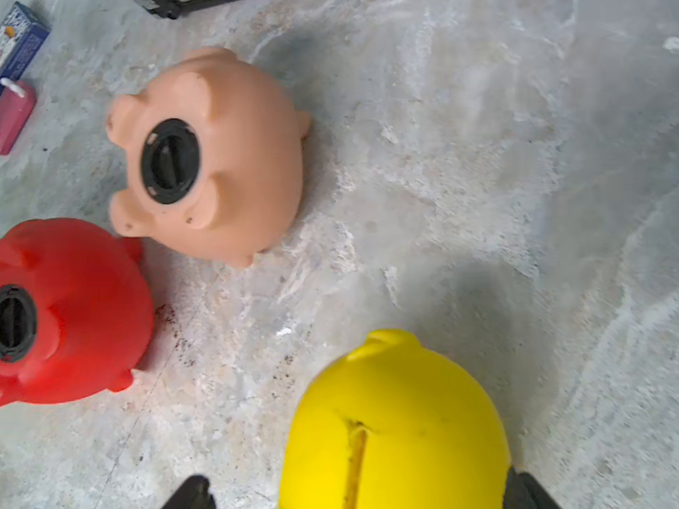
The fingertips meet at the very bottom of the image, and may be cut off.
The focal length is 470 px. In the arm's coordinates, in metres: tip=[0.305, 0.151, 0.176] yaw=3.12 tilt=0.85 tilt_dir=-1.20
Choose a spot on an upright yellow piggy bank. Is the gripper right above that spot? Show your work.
Upright yellow piggy bank: at (398, 399)
Spot straight below the gripper: (444, 453)
Error right in the image ≈ -0.016 m
Error up in the image ≈ 0.018 m
Image right, in the arm's axes = (cos(yaw), sin(yaw)) = (cos(3.12), sin(3.12)) = (-1.000, 0.022)
Image up, in the arm's axes = (-sin(yaw), cos(yaw)) = (-0.022, -1.000)
Move = error right × image right + error up × image up = -0.016 × (-1.000, 0.022) + 0.018 × (-0.022, -1.000) = (0.016, -0.018) m
New position = tip + move = (0.305, 0.151) + (0.016, -0.018) = (0.321, 0.133) m
Length of the move = √(0.016² + (-0.018)²) = 0.024 m
Lined up (within 0.02 m)? 0.024 ≥ 0.02, so no
